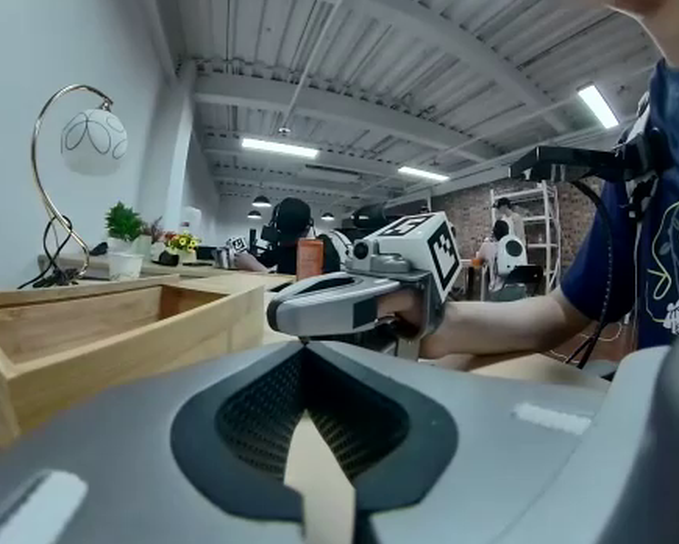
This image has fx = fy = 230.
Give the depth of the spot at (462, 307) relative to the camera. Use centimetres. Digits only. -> 25
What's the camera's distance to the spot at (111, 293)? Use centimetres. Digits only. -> 21
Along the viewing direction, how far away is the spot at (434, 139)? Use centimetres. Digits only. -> 307
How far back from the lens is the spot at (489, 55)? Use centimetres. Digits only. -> 152
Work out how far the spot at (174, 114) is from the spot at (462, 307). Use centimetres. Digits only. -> 269
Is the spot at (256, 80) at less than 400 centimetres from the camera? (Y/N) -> Y
